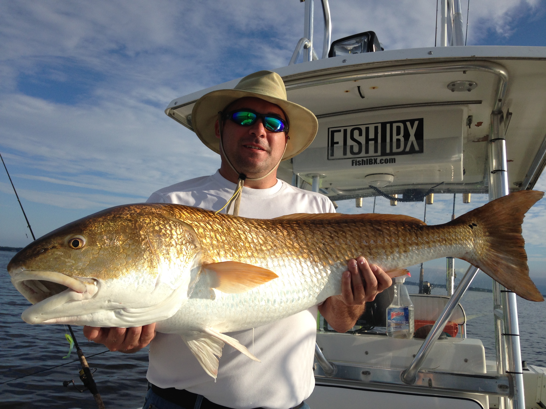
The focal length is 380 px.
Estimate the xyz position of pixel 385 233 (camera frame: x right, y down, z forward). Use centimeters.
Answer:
(64, 17, 217)

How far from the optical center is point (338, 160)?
4.36 m

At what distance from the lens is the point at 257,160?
2.46 m

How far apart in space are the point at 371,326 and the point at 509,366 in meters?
1.35

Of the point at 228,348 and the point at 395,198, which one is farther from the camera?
the point at 395,198

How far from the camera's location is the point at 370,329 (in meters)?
4.14

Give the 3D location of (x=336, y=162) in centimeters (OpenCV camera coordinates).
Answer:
(73, -48, 437)

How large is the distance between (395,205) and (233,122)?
9.20ft

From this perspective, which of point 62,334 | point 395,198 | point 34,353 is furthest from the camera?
point 62,334

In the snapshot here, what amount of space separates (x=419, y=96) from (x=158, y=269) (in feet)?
10.7

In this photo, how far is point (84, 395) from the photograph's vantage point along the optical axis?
1032cm

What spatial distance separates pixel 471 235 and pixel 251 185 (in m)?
1.38

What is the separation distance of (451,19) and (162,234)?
139 inches

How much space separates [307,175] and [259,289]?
2993 mm

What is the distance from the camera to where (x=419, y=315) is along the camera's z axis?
4262 millimetres

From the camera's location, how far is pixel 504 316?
3.18 metres

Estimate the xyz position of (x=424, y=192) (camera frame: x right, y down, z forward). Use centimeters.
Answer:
(180, -14, 450)

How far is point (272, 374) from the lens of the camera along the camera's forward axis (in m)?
2.03

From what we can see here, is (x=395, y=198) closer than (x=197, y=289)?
No

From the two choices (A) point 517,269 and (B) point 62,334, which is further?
(B) point 62,334

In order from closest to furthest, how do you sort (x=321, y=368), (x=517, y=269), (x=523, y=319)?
1. (x=517, y=269)
2. (x=321, y=368)
3. (x=523, y=319)

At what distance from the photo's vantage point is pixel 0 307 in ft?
66.1

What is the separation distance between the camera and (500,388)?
3.17 m
